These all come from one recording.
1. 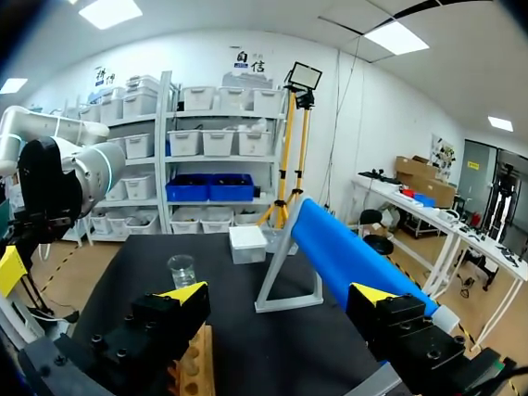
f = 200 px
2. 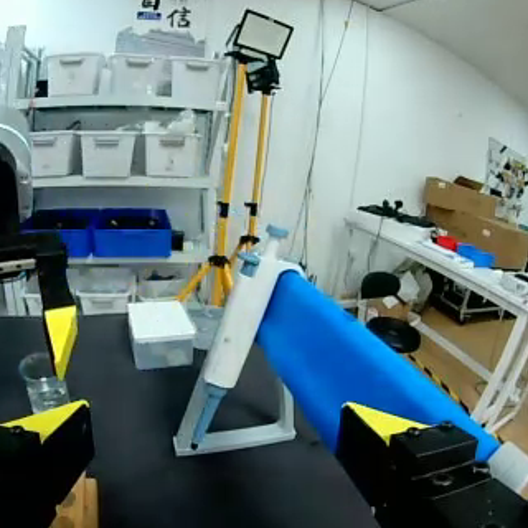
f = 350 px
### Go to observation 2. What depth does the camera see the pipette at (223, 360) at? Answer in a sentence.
The camera is 29.0 cm from the pipette at (223, 360).

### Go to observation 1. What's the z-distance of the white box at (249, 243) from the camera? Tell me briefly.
Roughly 56.9 cm from the viewpoint.

